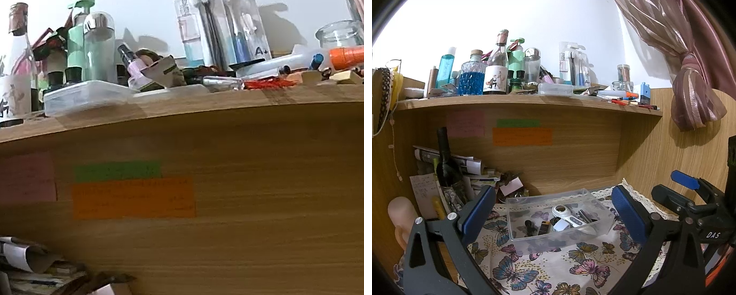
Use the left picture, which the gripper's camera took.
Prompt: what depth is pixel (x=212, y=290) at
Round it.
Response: 19 inches

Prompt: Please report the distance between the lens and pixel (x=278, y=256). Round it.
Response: 18 inches

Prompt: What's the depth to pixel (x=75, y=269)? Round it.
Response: 20 inches

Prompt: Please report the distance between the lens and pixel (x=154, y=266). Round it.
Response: 20 inches

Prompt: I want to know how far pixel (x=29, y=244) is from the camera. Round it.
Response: 17 inches

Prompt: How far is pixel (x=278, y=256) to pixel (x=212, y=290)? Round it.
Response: 5 inches

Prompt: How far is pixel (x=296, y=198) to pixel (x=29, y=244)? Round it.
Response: 16 inches

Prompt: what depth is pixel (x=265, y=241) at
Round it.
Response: 19 inches

